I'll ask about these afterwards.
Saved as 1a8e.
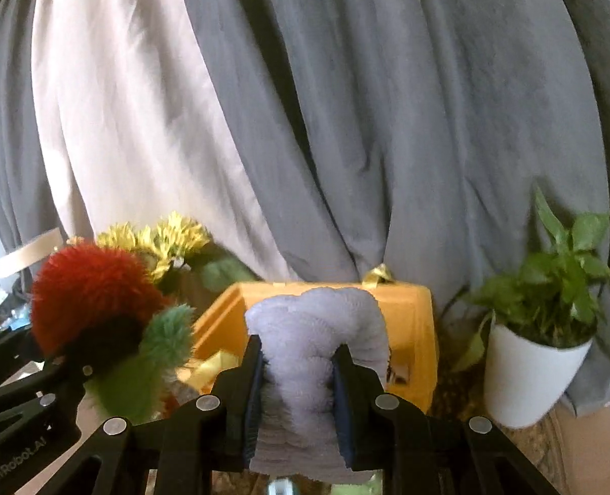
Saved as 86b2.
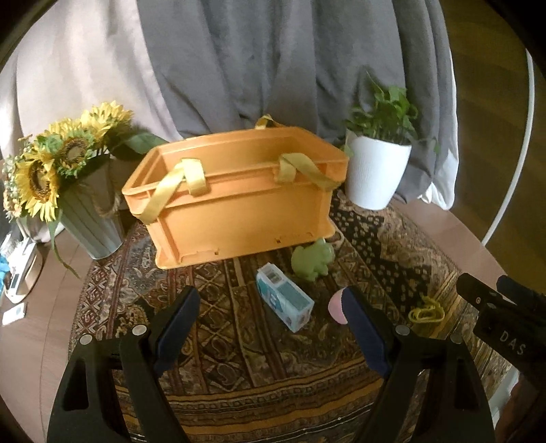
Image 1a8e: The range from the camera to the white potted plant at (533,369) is 24 centimetres.
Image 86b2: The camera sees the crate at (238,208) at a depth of 27 centimetres.
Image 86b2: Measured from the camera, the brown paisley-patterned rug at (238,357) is 20 centimetres away.
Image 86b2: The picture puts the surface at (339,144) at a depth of 50 centimetres.
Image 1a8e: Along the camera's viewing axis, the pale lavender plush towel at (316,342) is 10 centimetres out.
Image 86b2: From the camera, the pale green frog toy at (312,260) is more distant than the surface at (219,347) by 6 centimetres.
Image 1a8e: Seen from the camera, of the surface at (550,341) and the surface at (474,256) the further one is the surface at (474,256).
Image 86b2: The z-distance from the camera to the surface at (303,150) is 35 centimetres.
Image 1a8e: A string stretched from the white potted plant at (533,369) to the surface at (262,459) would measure 30 centimetres.
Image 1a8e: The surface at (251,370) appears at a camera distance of 9 centimetres.
